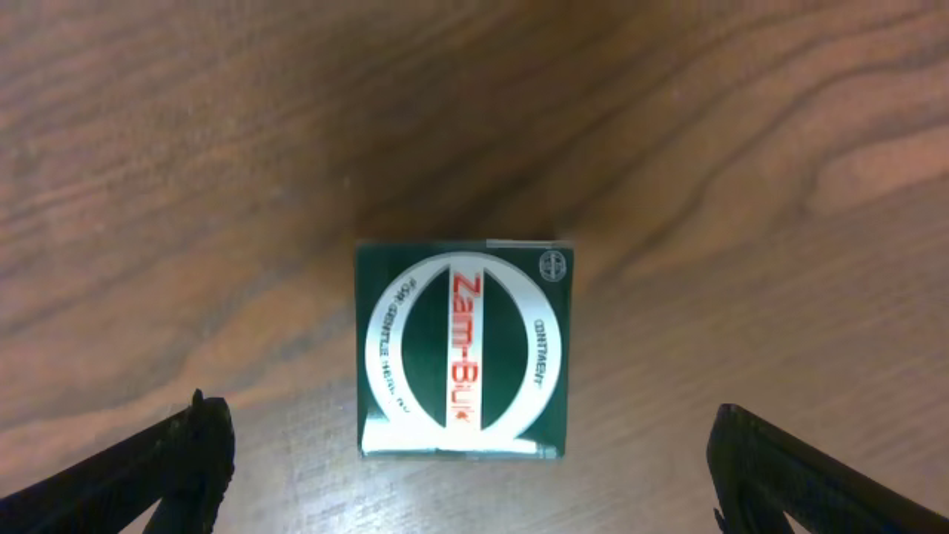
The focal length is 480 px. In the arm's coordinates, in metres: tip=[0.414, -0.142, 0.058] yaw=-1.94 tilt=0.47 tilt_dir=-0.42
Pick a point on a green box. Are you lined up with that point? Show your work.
Green box: pixel (463, 349)
Going straight down, the gripper lands at: (466, 393)
Gap right in the picture ≈ -0.002 m
Gap up in the picture ≈ 0.012 m
Picture right, in the arm's axes = (cos(yaw), sin(yaw)) = (cos(-1.94), sin(-1.94)) = (-0.361, -0.933)
Picture up, in the arm's axes = (-sin(yaw), cos(yaw)) = (0.933, -0.361)
Move = gap right × picture right + gap up × picture up = -0.002 × (-0.361, -0.933) + 0.012 × (0.933, -0.361) = (0.012, -0.002) m
Target = tip + move = (0.414, -0.142) + (0.012, -0.002) = (0.426, -0.144) m
Distance to move = √(0.012² + (-0.002)²) = 0.012 m
Lined up (within 0.02 m)? 0.012 < 0.02, so yes
